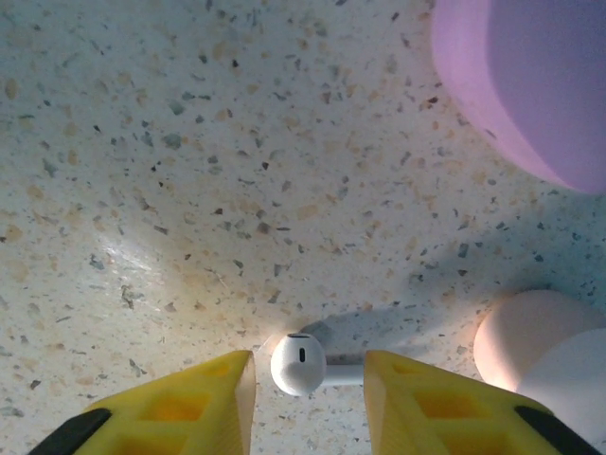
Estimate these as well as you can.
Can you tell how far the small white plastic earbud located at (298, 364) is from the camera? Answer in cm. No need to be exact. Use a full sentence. The camera is separated from the small white plastic earbud located at (298, 364) by 10cm.
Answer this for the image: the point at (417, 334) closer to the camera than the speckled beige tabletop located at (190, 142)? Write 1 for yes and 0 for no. 0
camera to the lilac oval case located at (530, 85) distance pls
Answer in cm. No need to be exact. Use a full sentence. The distance from the camera to the lilac oval case located at (530, 85) is 6cm.
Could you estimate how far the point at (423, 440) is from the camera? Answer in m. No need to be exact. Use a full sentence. The distance from the camera to the point at (423, 440) is 0.05m.
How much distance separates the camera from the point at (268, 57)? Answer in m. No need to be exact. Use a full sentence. From where the picture was taken, the point at (268, 57) is about 0.08m away.
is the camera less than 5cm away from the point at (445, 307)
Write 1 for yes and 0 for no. 0
